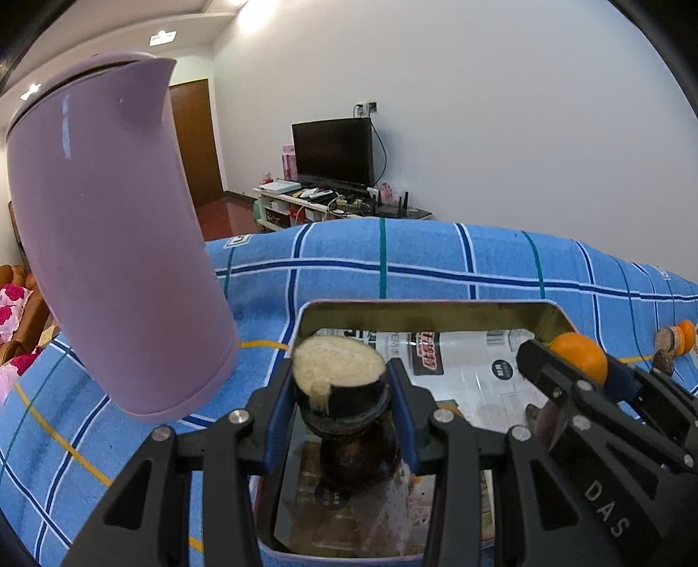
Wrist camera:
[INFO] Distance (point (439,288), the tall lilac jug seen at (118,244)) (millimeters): 227
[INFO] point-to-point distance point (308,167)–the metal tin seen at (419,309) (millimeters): 2000
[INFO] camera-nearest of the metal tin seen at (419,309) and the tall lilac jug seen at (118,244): tall lilac jug
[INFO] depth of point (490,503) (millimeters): 97
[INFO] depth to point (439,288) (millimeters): 214
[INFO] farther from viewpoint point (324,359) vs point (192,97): point (192,97)
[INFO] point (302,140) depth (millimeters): 1761
